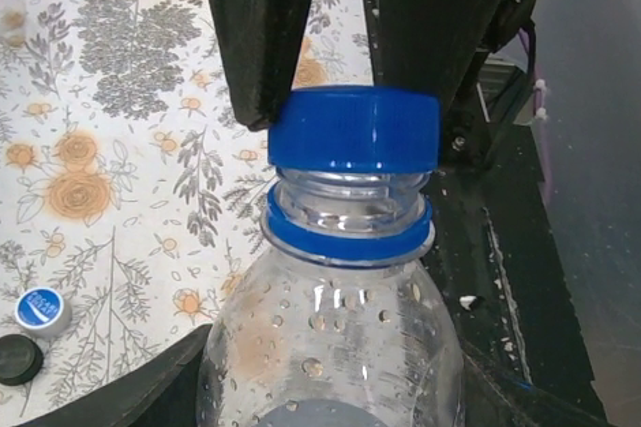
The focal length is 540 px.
Query: Suppose a laser rangefinder on the camera measures both. Which reflection returns later, the black cap at (12, 359) or the plain blue cap at (343, 128)?
Result: the black cap
Query: If the camera rolled a half turn around its lens axis, which side of the image would the black cap at (12, 359) be on, right or left?
Result: right
Query: To crop this photo so the black cap at (12, 359) stays in but the plain blue cap at (343, 128) is cut off, which side should I trim from, right or left?
Result: right
Query: With fake shallow focus locked on the nearest part of the scene, which of the plain blue cap at (343, 128) or the black cap at (12, 359) would look crisper?
Result: the plain blue cap
Query: Which image half, right or left, should the arm drop a lid in so it is on the other side from the part of the floral table cover at (82, 161)?
Result: right
Query: If the picture stays fixed, which way must the frame move to put the floral table cover at (82, 161) in the centre, right or left?
Result: left
